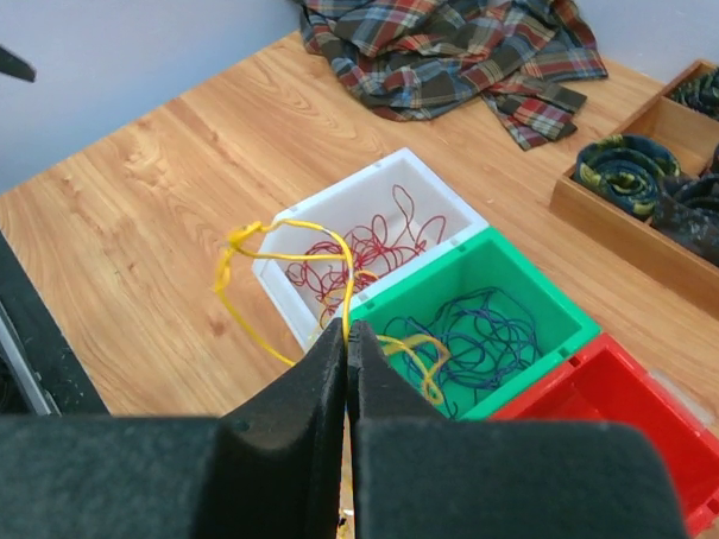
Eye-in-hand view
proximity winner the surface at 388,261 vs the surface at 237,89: The surface at 388,261.
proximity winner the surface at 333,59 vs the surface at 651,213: The surface at 651,213.
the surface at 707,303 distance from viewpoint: 435 millimetres.
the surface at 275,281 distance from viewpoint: 457 millimetres.
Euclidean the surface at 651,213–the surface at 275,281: 342 millimetres.
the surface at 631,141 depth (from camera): 486 millimetres.
